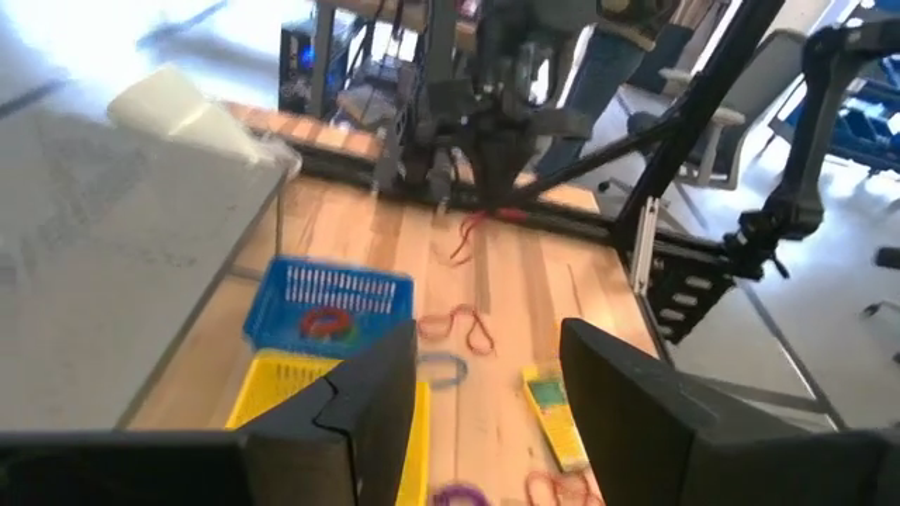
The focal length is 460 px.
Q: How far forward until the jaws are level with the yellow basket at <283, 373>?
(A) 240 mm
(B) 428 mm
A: (A) 240 mm
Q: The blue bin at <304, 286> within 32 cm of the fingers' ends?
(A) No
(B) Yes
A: (A) No
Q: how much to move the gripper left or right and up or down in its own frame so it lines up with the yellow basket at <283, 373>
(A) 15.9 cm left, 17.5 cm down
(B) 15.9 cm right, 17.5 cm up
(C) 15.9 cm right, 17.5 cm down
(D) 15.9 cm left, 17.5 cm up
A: (A) 15.9 cm left, 17.5 cm down
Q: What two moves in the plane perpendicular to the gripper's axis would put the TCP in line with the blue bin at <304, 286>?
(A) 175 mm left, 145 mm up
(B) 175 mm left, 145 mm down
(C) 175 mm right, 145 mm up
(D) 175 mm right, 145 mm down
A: (B) 175 mm left, 145 mm down
